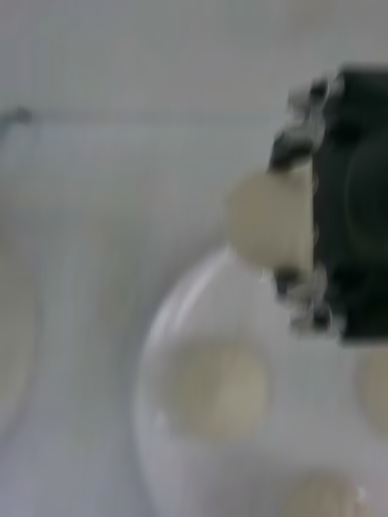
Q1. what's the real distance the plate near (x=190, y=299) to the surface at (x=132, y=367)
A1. approx. 8.6 cm

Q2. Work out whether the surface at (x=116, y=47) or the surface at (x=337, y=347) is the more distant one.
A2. the surface at (x=116, y=47)

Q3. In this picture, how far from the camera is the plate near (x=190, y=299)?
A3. approx. 34.3 cm

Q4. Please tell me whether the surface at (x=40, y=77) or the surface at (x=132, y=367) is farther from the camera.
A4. the surface at (x=40, y=77)

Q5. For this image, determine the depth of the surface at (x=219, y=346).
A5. approx. 33.9 cm

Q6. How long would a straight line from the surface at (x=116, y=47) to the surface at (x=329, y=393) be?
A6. approx. 53.6 cm

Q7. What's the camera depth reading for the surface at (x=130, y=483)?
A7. approx. 30.9 cm

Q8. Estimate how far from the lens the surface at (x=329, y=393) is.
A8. approx. 31.8 cm

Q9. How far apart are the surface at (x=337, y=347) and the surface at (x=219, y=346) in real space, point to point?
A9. approx. 11.1 cm

